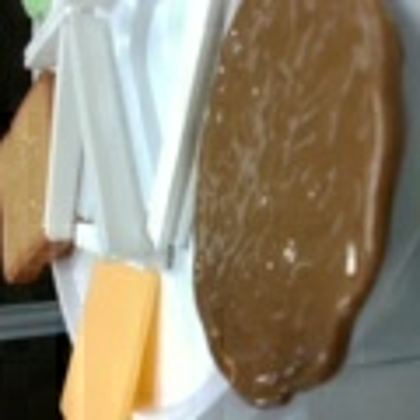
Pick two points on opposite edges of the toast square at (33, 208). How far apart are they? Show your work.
Actual span ≈ 8.8 cm
Edge pixels: (28, 93), (37, 275)
Span in pixels = √((37 − 28)² + (275 − 93)²) = 182 px
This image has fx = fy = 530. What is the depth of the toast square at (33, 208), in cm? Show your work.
Distance from the camera = focal length × actual span / span in pixels = 530 × 8.8 / 182 = 25.6 cm
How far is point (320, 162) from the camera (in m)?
0.067
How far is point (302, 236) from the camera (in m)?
0.069
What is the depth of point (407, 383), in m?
0.187
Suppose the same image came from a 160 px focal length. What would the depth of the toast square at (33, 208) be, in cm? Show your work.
Distance from the camera = focal length × actual span / span in pixels = 160 × 8.8 / 182 = 7.7 cm
